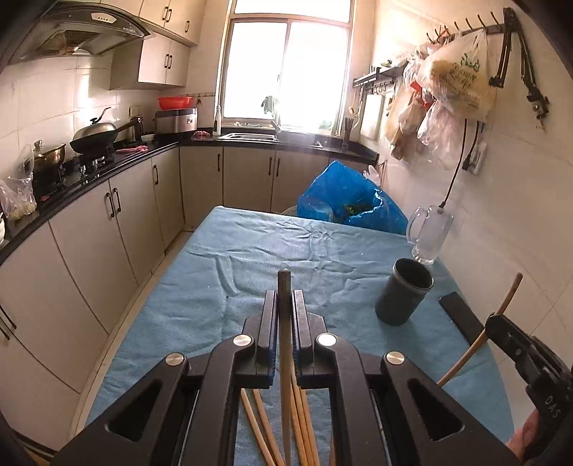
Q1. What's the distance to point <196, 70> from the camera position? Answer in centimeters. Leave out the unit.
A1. 148.6

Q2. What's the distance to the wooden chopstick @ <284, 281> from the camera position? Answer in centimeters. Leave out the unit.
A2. 12.2

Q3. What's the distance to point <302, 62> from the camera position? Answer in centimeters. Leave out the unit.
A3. 153.8

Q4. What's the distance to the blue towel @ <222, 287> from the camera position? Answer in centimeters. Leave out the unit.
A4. 38.6

